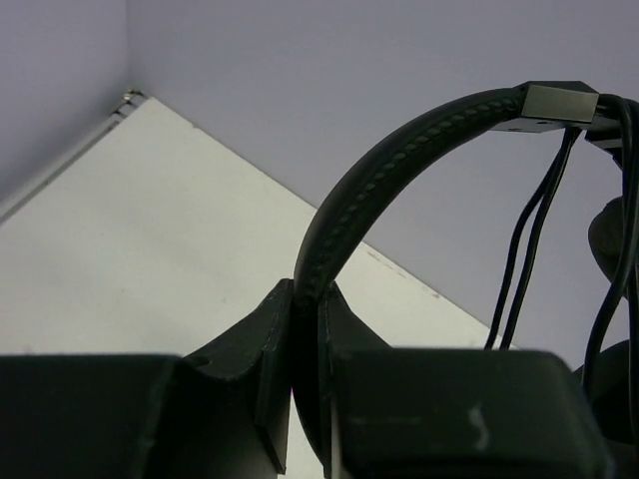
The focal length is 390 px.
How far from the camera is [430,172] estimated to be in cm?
56.3

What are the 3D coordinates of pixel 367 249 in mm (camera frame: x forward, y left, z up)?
(753, -88, -10)

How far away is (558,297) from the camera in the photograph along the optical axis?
647 mm

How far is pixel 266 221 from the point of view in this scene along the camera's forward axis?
687 millimetres

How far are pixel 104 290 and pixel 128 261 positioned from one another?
0.171 feet

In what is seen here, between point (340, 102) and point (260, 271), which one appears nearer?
point (340, 102)

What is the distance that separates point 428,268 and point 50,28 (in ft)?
2.188

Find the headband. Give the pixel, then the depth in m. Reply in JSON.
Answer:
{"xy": [399, 150], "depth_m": 0.113}

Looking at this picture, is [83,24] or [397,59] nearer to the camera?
[397,59]

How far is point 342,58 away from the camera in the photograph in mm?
488

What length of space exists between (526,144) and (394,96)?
0.171 meters

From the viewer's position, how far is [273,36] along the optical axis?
1.661 ft

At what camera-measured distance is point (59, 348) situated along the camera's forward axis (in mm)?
496

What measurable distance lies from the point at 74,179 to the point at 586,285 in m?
0.802

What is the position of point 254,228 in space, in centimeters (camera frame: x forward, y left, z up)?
(67.3, 11.7, 2.9)

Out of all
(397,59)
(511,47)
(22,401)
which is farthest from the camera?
(397,59)

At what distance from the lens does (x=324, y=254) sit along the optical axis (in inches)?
4.50

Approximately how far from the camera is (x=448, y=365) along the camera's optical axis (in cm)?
3.4
